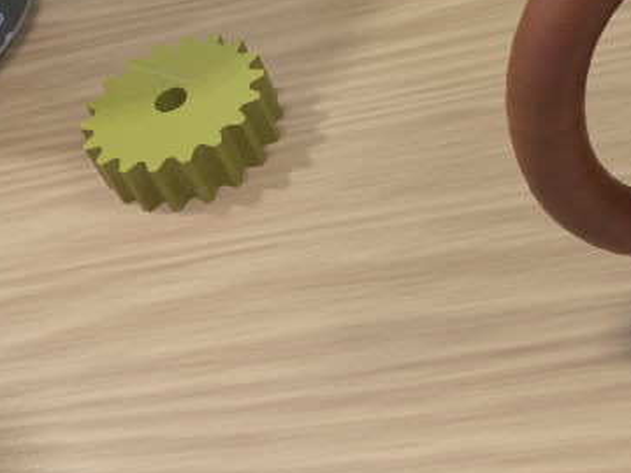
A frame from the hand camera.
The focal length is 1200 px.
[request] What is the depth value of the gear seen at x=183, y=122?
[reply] 9.6 inches
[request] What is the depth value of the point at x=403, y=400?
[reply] 7.8 inches
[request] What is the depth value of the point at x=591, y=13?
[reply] 5.5 inches
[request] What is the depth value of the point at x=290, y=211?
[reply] 9.3 inches
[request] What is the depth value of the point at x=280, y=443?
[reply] 7.9 inches
